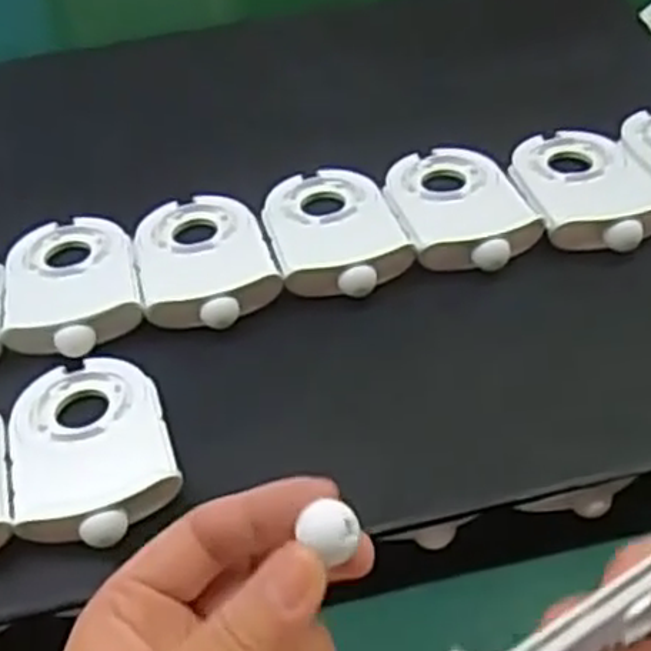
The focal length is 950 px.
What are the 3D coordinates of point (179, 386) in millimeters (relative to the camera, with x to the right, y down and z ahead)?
(-58, 24, 377)

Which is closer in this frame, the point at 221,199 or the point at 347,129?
the point at 221,199

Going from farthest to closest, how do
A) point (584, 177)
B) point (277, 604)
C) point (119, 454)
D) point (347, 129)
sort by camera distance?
point (347, 129) → point (584, 177) → point (119, 454) → point (277, 604)

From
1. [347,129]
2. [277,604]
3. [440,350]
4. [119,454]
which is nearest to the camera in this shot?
[277,604]

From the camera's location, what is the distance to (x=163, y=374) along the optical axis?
38.1cm

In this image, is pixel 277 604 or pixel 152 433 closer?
pixel 277 604

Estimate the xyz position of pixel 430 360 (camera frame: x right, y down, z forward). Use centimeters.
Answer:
(4.3, 1.4, 39.1)

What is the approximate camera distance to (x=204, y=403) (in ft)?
1.22

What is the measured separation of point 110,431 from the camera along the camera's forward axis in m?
0.36

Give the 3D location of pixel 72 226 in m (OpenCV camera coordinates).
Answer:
(-0.120, -0.047, 0.450)

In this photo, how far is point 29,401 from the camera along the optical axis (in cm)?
37.5

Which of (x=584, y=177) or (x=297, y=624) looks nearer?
(x=297, y=624)

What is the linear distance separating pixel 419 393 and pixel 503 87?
0.766 ft

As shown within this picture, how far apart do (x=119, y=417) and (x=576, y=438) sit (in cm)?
17.4

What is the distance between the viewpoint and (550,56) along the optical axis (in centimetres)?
54.4

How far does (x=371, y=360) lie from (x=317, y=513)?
0.15 meters

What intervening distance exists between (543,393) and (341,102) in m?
0.23

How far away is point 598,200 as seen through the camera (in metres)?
0.42

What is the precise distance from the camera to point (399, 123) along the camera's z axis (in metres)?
0.52

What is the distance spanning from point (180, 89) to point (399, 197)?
0.17m

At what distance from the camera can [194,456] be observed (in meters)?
0.35

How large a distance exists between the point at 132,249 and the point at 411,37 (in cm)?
22.0

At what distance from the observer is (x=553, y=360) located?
38.9 cm
